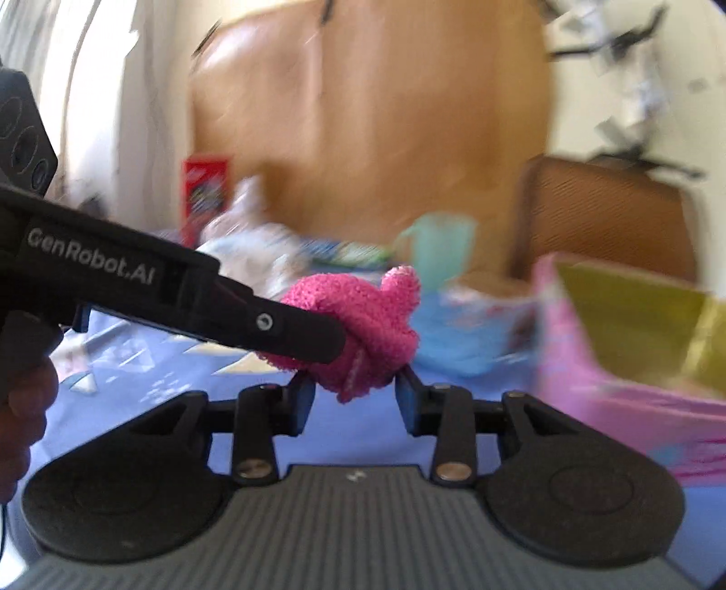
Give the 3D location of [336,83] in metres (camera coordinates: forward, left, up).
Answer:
(0.544, 0.030, 0.384)

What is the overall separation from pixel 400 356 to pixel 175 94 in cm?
94.2

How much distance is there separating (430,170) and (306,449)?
47.9 centimetres

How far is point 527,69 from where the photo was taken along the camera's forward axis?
0.394 metres

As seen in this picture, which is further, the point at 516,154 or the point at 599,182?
the point at 516,154

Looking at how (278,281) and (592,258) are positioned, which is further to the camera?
(592,258)

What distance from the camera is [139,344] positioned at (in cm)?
26.9

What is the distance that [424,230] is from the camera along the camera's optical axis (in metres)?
0.459

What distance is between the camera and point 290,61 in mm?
562

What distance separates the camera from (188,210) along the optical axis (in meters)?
0.553

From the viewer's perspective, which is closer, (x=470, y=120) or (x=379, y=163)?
(x=470, y=120)

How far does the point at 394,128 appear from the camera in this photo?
0.530m

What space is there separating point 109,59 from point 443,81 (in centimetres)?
91.4

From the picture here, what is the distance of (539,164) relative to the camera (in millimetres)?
432

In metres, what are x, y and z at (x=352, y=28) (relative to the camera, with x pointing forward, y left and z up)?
(0.493, 0.000, 0.487)

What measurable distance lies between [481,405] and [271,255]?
1.193 ft

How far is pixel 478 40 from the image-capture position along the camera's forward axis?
410 millimetres
